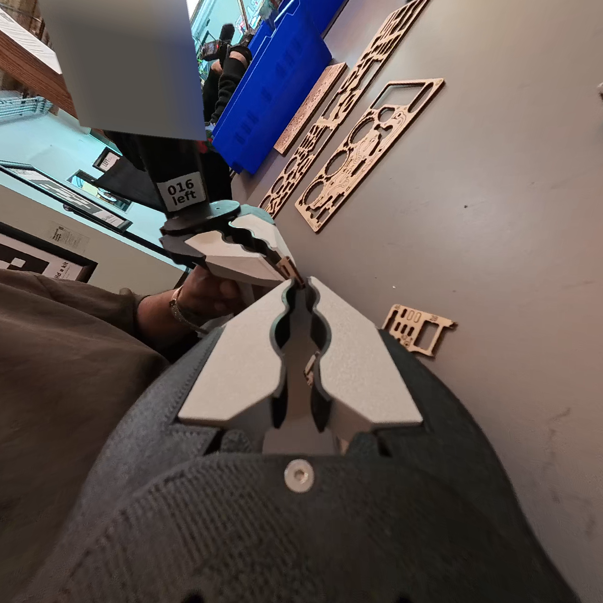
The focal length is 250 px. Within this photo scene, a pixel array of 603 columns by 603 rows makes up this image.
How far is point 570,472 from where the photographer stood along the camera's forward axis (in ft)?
0.281

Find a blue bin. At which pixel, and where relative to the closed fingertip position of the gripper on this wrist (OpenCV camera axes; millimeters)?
(274, 94), offset (-53, -386, 338)

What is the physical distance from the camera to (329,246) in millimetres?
244

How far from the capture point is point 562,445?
0.090 metres

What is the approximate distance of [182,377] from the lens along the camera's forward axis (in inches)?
2.95

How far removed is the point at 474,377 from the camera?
116mm

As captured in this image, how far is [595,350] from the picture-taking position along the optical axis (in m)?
0.093

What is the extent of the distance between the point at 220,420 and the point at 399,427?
45mm

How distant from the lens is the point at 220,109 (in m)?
0.748

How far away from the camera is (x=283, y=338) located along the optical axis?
10.6 cm

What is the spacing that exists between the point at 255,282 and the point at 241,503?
0.432ft

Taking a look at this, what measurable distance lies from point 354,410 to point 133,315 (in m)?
0.399

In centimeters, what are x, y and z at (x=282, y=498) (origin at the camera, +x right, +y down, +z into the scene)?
(-0.4, 3.6, 4.7)

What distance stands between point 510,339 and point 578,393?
0.027 m

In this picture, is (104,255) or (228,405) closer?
(228,405)

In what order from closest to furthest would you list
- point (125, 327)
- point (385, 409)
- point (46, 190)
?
point (385, 409) < point (125, 327) < point (46, 190)

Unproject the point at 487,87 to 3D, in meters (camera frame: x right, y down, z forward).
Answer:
(0.132, -0.152, 0.179)

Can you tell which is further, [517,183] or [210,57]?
[210,57]
